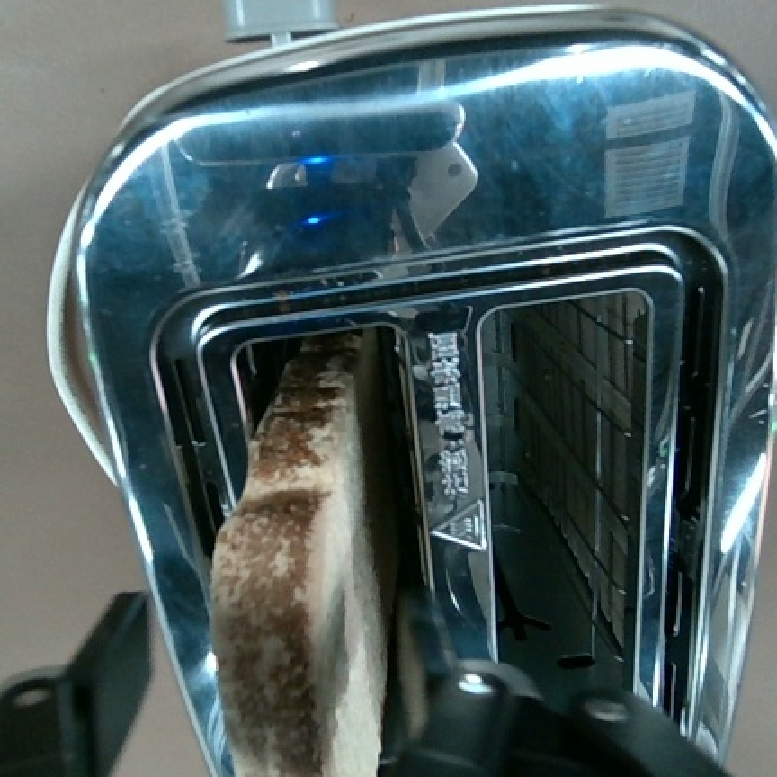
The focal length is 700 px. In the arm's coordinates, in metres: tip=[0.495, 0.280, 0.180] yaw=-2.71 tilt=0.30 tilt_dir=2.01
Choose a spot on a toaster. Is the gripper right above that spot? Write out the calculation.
Toaster: at (540, 195)
Where the gripper would land: (296, 340)
Gap right in the image ~ 0.054 m
Gap up in the image ~ 0.097 m
Image right, in the arm's axes = (cos(yaw), sin(yaw)) = (cos(-2.71), sin(-2.71)) = (-0.908, -0.418)
Image up, in the arm's axes = (-sin(yaw), cos(yaw)) = (0.418, -0.908)
Move = gap right * image right + gap up * image up = 0.054 * (-0.908, -0.418) + 0.097 * (0.418, -0.908) = (-0.008, -0.111) m
New position = tip + move = (0.495, 0.280) + (-0.008, -0.111) = (0.487, 0.169) m
Length of the move = sqrt((-0.008)**2 + (-0.111)**2) = 0.111 m
Lined up (within 0.02 m)? 0.111 >= 0.02, so no
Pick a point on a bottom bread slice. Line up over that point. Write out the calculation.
Bottom bread slice: at (304, 549)
Where the gripper would land: (296, 340)
Gap right in the image ~ 0.007 m
Gap up in the image ~ 0.037 m (measured in the arm's xy plane; from this camera angle, the point appears below the landing spot)
Image right, in the arm's axes = (cos(yaw), sin(yaw)) = (cos(-2.71), sin(-2.71)) = (-0.908, -0.418)
Image up, in the arm's axes = (-sin(yaw), cos(yaw)) = (0.418, -0.908)
Move = gap right * image right + gap up * image up = 0.007 * (-0.908, -0.418) + 0.037 * (0.418, -0.908) = (0.009, -0.037) m
New position = tip + move = (0.495, 0.280) + (0.009, -0.037) = (0.504, 0.243) m
Length of the move = sqrt(0.009**2 + (-0.037)**2) = 0.038 m
Lined up already (within 0.02 m)? 0.038 >= 0.02, so no
